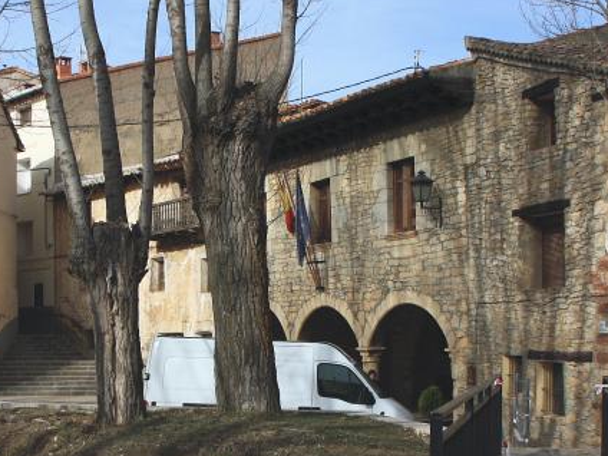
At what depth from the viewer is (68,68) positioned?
132 feet

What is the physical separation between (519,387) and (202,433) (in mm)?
10553

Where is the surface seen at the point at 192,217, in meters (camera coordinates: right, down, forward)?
(-2.84, -0.27, 27.86)

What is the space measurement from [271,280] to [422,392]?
5.02m

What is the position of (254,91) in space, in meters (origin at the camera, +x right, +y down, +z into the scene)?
(-0.51, -1.39, 11.33)

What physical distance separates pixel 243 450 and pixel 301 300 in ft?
50.9

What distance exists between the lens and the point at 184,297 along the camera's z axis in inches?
1131

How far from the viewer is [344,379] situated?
16.1m

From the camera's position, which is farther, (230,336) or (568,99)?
(568,99)

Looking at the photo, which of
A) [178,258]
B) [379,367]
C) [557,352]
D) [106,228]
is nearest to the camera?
[106,228]

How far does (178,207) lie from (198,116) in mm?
17504

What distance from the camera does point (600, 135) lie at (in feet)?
59.9

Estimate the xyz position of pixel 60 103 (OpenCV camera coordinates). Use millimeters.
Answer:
(-2391, -1215, 10749)

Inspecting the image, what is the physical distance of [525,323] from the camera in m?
19.5

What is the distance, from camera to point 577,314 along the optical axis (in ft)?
60.7

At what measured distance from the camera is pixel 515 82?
20.0m

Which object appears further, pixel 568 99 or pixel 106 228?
pixel 568 99

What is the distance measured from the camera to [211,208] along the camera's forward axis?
1122 cm

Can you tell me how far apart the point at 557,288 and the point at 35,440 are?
10948mm

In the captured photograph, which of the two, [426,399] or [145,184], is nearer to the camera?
[145,184]

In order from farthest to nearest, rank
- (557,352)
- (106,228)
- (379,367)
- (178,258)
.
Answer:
1. (178,258)
2. (379,367)
3. (557,352)
4. (106,228)

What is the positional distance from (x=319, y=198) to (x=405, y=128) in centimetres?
344

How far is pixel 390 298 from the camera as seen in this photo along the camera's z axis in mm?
22291
